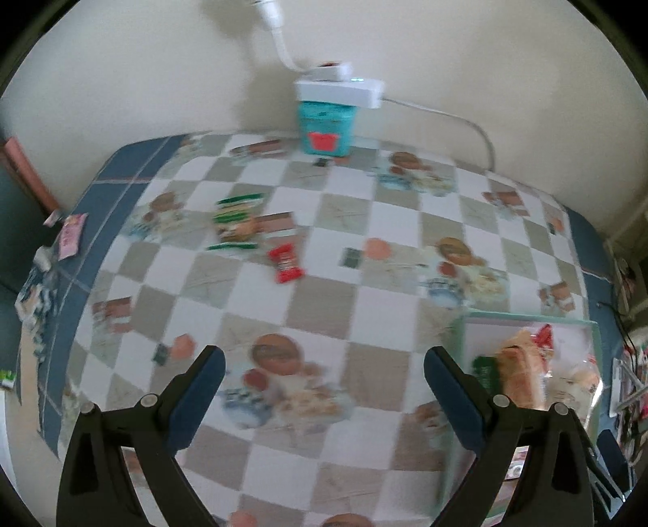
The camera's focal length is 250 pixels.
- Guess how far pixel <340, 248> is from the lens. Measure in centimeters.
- About 28.2cm.
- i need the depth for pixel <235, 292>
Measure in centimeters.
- About 26.0cm.
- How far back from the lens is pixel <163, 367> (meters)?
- About 0.221m.
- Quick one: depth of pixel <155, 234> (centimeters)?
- About 29.7cm.
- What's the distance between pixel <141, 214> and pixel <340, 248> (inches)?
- About 12.8in.
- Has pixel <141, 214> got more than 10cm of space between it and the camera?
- Yes.
